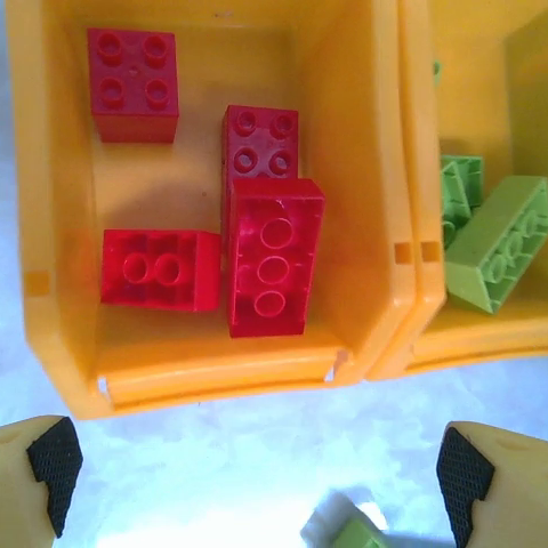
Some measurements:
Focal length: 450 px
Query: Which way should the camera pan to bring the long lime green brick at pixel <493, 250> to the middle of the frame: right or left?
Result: right
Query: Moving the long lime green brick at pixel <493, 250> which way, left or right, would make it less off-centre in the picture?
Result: left
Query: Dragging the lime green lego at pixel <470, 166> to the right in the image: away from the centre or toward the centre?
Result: away from the centre
